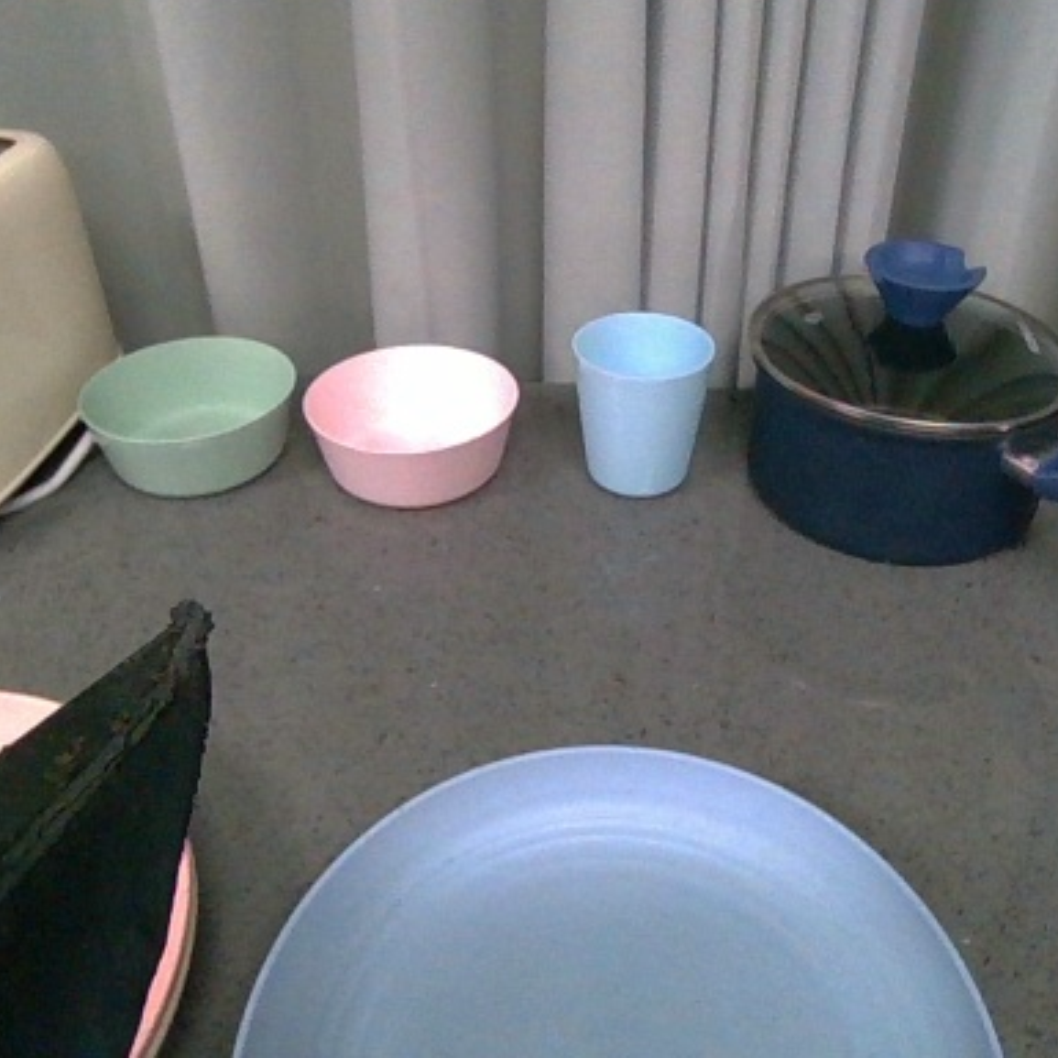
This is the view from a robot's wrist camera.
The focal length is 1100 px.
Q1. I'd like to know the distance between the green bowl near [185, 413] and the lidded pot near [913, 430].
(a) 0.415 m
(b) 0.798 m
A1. a

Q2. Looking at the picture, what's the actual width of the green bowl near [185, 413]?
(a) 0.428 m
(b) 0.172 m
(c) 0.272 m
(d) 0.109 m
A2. d

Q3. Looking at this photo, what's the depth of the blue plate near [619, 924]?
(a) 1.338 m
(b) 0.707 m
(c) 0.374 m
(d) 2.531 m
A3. c

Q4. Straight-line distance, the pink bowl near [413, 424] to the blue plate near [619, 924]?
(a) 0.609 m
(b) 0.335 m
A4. b

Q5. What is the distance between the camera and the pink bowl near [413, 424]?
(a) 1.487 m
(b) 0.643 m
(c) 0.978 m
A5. b

